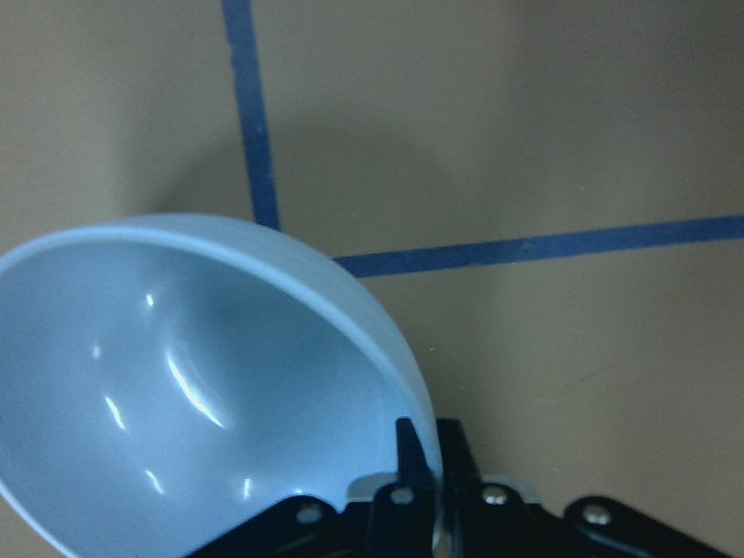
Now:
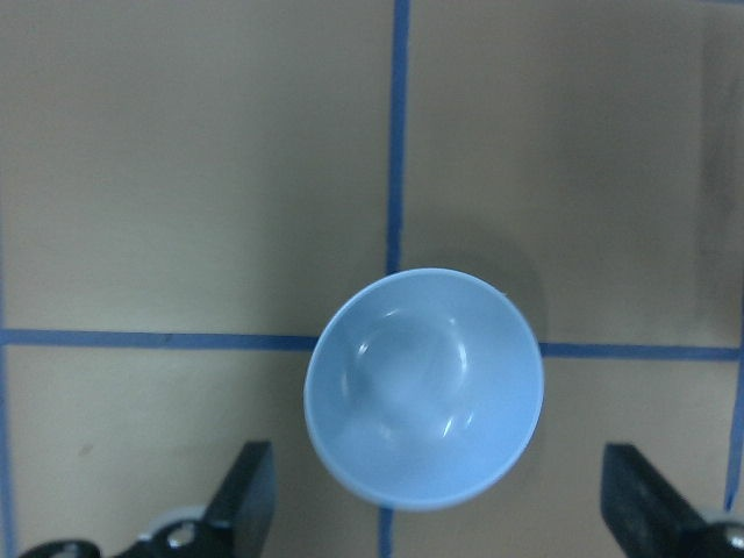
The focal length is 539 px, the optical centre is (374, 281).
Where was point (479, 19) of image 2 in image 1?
out of view
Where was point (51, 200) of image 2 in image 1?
[319, 45]
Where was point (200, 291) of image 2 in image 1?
[563, 165]
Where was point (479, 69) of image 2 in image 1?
out of view
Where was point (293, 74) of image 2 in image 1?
out of view
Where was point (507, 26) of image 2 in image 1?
out of view
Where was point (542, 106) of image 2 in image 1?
out of view
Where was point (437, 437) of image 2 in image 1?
out of view
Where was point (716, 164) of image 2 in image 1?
out of view
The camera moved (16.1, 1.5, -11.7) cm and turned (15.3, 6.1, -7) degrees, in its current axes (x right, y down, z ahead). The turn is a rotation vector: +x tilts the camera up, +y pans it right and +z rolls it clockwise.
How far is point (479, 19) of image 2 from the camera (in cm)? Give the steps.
Match in image 1: out of view, so can't triangulate
Depth ≈ 33.5 cm
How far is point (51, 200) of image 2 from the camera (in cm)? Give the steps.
Match in image 1: (319, 45)
Lens distortion: small
Corrected for the turn = (319, 45) rotated by (-15.3, -6.1, 7) degrees = (286, 192)
Parallax in x = 286 − 51 = 235 px
Pixels from centre = 286 − 374 = -88 px
Depth = (focal length × move right − pixels from centre × move ahead) / parallax = (539 × 16.1 − (-88) × (-11.7)) / 235 = (8677.9 − 1029.6) / 235 = 7648.3 / 235 = 32.5 cm
